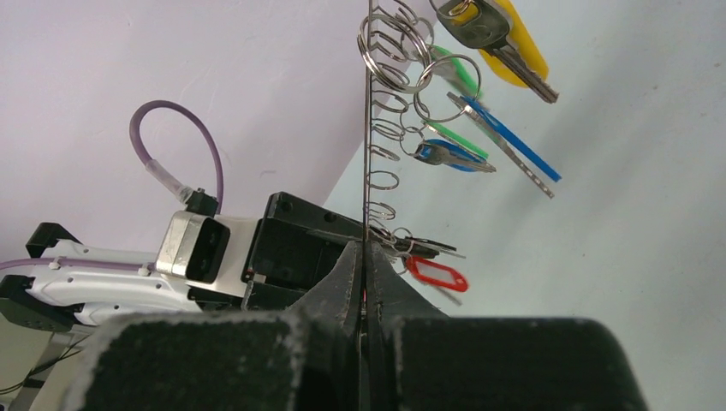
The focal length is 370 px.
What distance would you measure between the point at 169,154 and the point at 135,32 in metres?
0.211

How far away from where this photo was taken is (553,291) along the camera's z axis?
369 mm

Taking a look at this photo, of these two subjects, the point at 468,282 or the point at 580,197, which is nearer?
the point at 580,197

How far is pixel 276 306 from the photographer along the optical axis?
24.8cm

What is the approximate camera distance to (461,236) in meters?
0.485

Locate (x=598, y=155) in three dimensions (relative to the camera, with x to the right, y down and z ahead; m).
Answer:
(0.252, -0.056, 0.395)

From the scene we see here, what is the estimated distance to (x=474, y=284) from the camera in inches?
17.33

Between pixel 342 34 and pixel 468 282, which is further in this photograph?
pixel 342 34

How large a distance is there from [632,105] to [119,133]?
767 millimetres

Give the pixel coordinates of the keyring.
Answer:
(412, 140)

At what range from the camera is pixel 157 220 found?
0.725 metres

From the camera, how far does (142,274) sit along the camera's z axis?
0.389m

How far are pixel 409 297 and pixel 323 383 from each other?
0.051 meters

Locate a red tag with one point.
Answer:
(437,274)

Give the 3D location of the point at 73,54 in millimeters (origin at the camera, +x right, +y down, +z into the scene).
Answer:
(-469, -244, 584)

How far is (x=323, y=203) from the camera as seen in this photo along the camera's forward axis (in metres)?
0.877

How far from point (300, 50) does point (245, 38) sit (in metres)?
0.109

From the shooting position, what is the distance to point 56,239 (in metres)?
0.412

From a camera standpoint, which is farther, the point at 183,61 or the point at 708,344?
the point at 183,61
